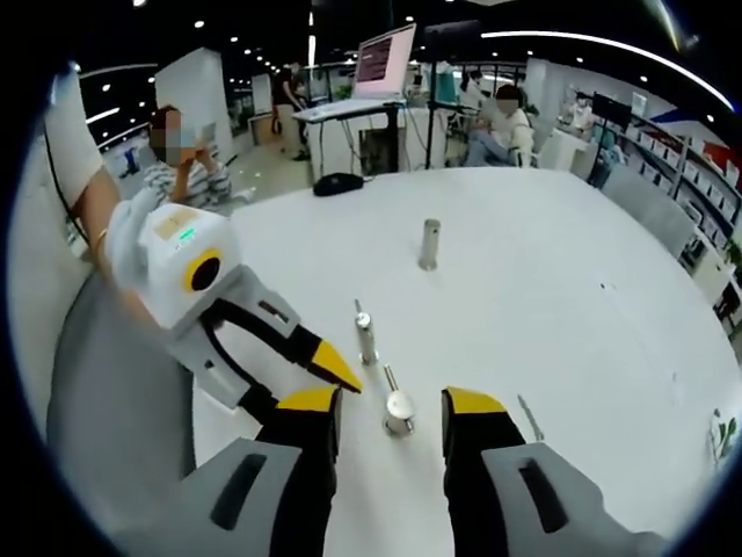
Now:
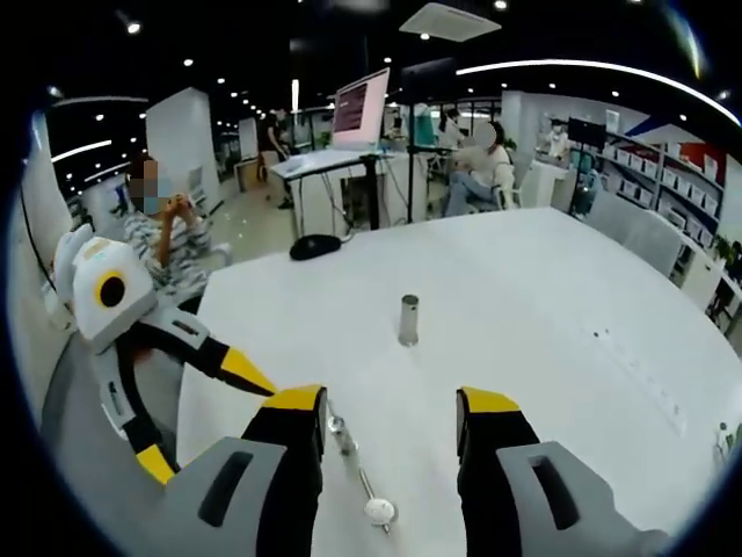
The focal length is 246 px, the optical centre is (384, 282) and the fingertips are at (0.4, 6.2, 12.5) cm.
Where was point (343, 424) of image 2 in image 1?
[370, 321]
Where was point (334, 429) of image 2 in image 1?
[361, 324]
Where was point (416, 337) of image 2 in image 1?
[435, 263]
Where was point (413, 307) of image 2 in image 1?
[435, 231]
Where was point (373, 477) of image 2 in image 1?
[397, 374]
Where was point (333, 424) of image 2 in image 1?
[361, 318]
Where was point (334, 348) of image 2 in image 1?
[357, 270]
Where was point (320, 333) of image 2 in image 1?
[343, 257]
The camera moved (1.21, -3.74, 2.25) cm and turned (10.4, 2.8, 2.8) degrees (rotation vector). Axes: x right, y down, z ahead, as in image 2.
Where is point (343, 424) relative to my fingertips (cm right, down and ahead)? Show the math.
Match in image 1: (370, 321)
Lens distortion: too large to triangulate
Depth ~ 15.5 cm
Right of the camera ~ -2.9 cm
Down from the camera ~ 10.2 cm
Offset = (right, down, depth) - fingertips = (-2.9, 10.2, 15.5) - (0.4, 6.2, 12.5) = (-3.3, 4.0, 3.0) cm
Would closing now pinch that exact spot? no
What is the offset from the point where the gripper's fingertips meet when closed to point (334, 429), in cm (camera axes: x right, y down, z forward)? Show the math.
Match in image 1: (361, 324)
Lens distortion: too large to triangulate
Depth ~ 14.8 cm
Right of the camera ~ -3.5 cm
Down from the camera ~ 10.3 cm
Offset = (right, down, depth) - fingertips = (-3.5, 10.3, 14.8) - (0.4, 6.2, 12.5) = (-3.9, 4.1, 2.3) cm
Would closing now pinch that exact spot? no
